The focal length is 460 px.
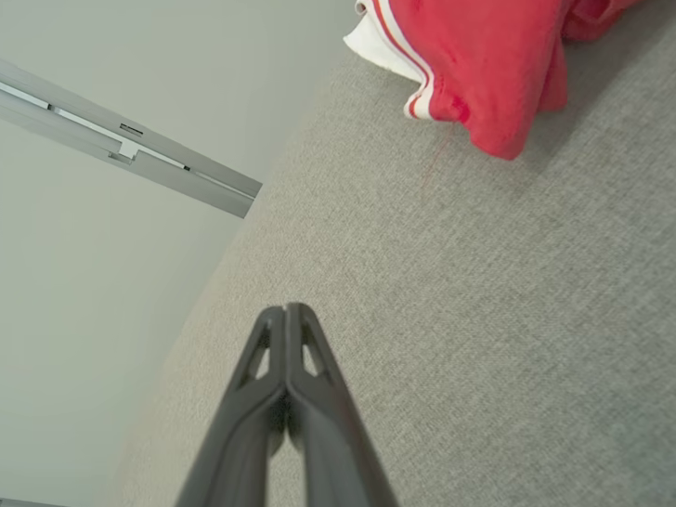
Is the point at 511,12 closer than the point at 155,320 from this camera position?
Yes

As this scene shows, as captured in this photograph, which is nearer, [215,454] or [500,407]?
[215,454]

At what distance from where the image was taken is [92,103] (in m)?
0.64

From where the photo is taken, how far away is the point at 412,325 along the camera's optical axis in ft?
0.67

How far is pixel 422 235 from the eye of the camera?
8.57 inches

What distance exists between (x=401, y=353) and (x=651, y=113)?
0.392 feet

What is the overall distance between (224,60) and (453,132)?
55.0 centimetres

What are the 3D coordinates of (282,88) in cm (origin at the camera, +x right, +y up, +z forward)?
(-8.4, 25.5, 72.5)

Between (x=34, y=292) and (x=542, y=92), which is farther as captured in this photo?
(x=34, y=292)

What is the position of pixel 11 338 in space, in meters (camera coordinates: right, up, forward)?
(-0.608, -0.158, 0.778)

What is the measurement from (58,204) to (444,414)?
2.375 feet

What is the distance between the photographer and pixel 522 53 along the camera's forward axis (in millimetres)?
156

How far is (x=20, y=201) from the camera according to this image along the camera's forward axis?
26.36 inches

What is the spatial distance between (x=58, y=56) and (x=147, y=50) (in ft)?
0.40

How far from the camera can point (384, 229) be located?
0.790 feet

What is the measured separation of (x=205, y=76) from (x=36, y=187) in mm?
316

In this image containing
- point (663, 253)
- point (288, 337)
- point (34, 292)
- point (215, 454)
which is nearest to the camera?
point (215, 454)

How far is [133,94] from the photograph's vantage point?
0.66 meters

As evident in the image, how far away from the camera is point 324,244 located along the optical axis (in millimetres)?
283

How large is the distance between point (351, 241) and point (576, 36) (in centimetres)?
13.3

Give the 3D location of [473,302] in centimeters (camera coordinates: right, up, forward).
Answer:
(5.2, -1.9, 18.4)

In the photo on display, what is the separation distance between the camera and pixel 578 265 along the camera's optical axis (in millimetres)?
159

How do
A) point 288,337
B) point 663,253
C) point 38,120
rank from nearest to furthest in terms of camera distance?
point 288,337 < point 663,253 < point 38,120
